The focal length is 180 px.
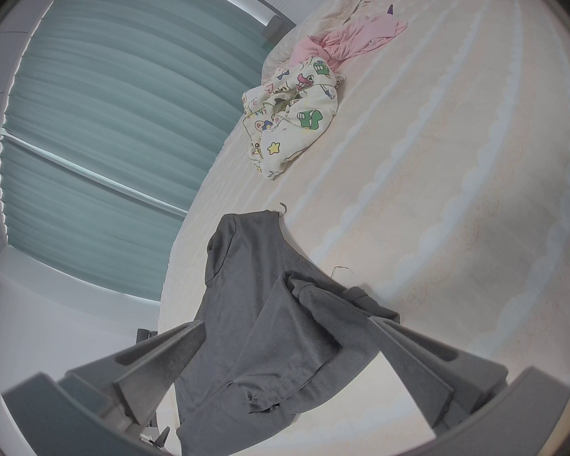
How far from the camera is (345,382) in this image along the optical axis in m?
0.106

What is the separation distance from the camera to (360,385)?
0.099m

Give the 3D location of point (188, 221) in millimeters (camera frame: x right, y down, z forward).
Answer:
(-644, -46, 1085)

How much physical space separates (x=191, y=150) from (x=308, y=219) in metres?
1.541

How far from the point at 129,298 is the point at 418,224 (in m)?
2.986

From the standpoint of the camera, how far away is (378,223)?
0.486 feet

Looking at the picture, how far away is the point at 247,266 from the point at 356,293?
19.2 cm

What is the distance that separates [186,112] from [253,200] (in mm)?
1381

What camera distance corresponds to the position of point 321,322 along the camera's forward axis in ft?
0.451

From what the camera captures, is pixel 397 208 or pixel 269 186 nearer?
pixel 397 208

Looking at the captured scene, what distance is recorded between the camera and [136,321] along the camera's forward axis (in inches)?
67.46

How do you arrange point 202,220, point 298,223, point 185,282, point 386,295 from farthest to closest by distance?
point 202,220
point 185,282
point 298,223
point 386,295

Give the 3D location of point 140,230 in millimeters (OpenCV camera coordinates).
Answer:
(-1506, 17, 1513)

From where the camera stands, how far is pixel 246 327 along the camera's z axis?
22.9 centimetres

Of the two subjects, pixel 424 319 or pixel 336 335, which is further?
pixel 336 335

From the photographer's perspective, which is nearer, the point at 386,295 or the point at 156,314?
the point at 386,295

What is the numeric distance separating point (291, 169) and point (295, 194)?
0.197 ft

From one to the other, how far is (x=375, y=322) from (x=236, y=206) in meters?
0.401

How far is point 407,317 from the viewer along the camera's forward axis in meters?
0.102

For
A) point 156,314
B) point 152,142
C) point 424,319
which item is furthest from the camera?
point 156,314

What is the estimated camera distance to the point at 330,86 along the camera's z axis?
23.8cm

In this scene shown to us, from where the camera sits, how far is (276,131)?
281mm

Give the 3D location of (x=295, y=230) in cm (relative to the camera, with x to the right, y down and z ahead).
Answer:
(1.4, 0.3, 22.9)
